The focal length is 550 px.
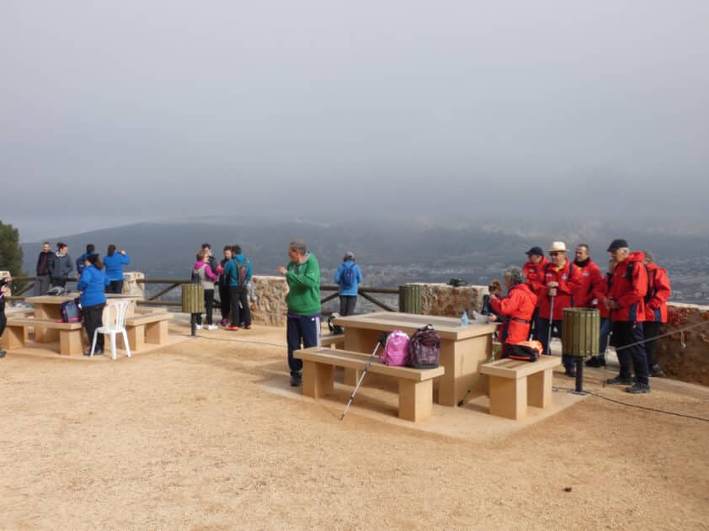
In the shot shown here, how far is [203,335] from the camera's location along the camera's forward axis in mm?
10617

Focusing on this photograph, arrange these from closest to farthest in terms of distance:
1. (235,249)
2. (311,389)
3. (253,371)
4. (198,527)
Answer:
(198,527), (311,389), (253,371), (235,249)

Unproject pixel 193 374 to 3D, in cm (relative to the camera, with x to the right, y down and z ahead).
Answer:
(-216, 147, 739)

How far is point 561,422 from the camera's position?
5336mm

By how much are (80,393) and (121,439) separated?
198 centimetres

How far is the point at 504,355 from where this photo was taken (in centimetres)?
593

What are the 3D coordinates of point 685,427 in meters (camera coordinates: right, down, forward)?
(3.13, 1.52, 5.20)

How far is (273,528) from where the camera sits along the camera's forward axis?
3.29 meters

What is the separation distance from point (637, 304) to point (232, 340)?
6.68m

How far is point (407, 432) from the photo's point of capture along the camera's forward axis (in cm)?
502

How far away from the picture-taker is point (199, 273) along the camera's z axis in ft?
36.9

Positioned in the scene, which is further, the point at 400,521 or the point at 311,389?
the point at 311,389

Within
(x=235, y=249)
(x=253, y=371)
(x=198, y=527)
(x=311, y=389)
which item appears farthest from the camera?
(x=235, y=249)

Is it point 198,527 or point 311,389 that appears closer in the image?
point 198,527

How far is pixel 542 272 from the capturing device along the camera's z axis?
299 inches

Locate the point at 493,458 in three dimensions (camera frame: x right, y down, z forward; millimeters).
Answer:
(1112, 1539, 4402)

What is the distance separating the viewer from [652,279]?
6.70 metres

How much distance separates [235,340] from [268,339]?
600 mm

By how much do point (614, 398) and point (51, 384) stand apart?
266 inches

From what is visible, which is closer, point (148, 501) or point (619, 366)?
point (148, 501)

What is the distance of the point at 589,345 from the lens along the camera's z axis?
6082 mm

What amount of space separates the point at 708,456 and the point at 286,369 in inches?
196

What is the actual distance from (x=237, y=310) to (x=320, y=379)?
18.2 ft
